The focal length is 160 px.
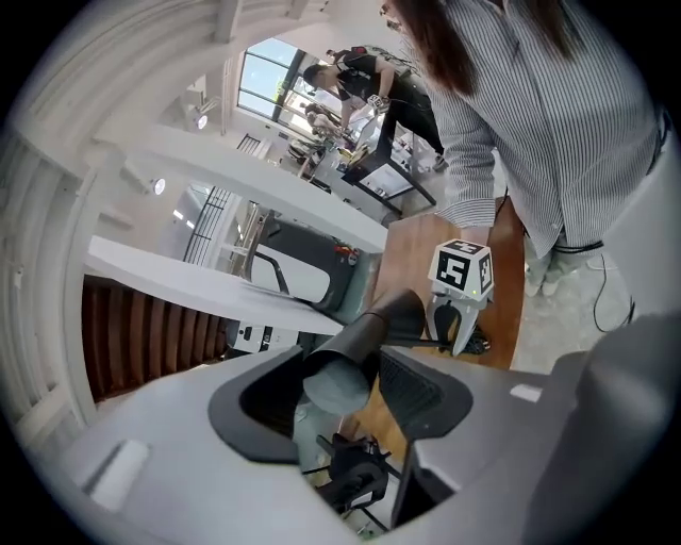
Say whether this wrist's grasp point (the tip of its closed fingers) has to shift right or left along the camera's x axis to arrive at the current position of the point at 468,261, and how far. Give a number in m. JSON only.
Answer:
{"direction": "right", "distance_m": 0.169}

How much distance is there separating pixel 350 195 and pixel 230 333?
2925 millimetres

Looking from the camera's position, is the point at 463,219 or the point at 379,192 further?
the point at 379,192

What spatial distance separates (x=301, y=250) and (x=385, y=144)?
3.933 ft

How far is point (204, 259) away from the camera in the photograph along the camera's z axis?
562.6 cm

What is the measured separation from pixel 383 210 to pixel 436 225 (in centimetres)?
153.5

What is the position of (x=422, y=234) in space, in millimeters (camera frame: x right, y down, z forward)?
(370, -160, 661)

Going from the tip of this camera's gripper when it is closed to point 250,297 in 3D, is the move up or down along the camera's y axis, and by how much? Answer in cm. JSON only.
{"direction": "down", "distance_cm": 22.8}

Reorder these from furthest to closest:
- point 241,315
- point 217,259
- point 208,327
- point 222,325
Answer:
1. point 217,259
2. point 222,325
3. point 208,327
4. point 241,315

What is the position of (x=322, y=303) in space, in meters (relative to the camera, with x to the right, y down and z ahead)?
(-0.184, 0.367, 1.728)

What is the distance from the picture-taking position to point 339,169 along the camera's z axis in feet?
4.592

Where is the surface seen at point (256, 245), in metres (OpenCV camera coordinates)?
(-0.733, -0.223, 1.325)

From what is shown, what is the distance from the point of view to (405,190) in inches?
60.59

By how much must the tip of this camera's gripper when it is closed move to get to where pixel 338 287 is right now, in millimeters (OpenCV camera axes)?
(-18, 140, 1654)

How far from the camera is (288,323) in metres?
1.219

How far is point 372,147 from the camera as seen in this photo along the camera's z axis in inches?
42.26

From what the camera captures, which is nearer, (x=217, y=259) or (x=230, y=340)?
(x=230, y=340)

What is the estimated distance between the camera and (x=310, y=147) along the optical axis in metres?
6.320

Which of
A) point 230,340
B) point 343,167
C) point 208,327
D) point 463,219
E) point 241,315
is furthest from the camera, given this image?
point 208,327

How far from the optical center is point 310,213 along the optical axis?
109.5cm

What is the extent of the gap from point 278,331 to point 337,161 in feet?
6.631

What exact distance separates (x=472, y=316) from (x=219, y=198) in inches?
333.71

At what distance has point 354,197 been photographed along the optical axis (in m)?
2.719

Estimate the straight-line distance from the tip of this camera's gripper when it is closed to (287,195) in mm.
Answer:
1104

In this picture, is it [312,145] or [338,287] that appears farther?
[312,145]

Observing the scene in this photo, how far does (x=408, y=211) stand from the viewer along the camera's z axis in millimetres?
1763

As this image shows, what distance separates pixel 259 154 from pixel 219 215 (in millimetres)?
3622
